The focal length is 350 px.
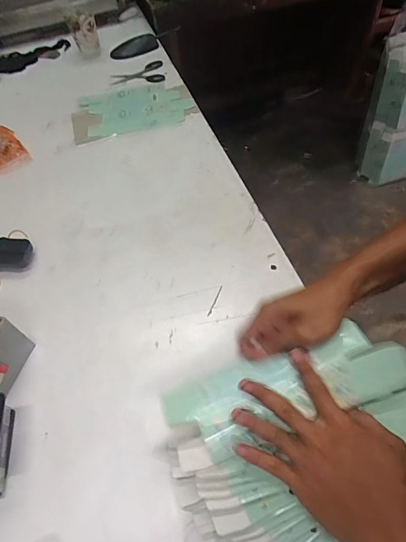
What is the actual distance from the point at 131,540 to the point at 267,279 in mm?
355

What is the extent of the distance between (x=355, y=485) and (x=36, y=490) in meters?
0.34

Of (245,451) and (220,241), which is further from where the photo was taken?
(220,241)

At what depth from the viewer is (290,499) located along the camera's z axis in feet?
1.06

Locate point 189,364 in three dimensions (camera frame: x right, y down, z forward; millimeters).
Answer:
(-18, 123, 458)

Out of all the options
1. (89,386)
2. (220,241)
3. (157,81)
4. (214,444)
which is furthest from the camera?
(157,81)

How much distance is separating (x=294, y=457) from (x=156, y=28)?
49.00 inches

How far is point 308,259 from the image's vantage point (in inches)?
48.77

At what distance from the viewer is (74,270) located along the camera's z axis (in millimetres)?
565

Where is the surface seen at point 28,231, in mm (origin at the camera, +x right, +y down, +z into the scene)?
(-313, -71, 628)

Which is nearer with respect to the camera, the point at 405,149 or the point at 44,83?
the point at 44,83

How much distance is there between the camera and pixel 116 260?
570 mm

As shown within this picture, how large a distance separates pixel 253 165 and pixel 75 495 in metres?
1.45

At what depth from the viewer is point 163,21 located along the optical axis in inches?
41.69

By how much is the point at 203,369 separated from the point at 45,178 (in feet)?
1.68

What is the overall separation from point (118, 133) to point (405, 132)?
1104 millimetres

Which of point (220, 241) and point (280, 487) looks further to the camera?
point (220, 241)

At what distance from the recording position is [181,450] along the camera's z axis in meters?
0.36

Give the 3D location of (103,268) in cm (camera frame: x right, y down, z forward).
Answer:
(-16.1, -0.4, 56.4)

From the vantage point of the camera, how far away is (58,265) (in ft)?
1.88

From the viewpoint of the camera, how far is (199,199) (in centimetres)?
62.9

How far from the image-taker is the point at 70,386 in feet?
1.51

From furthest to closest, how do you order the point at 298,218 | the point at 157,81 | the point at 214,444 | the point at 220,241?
the point at 298,218, the point at 157,81, the point at 220,241, the point at 214,444
